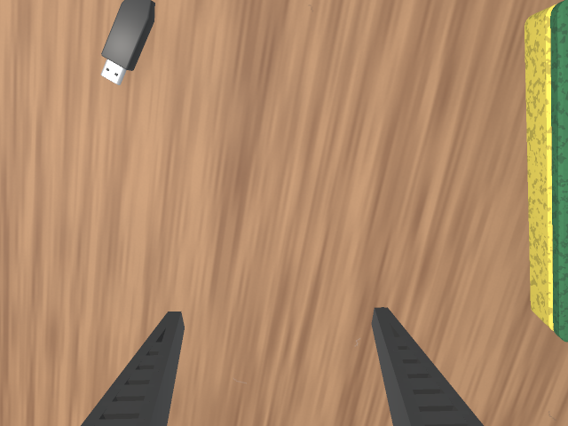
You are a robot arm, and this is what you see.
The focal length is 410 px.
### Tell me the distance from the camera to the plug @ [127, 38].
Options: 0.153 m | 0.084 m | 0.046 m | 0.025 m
0.153 m

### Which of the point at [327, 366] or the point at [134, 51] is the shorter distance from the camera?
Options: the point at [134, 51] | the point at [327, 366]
the point at [134, 51]

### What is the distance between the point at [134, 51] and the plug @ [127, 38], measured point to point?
0.005 m

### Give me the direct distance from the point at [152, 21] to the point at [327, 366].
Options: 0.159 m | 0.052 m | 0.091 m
0.159 m

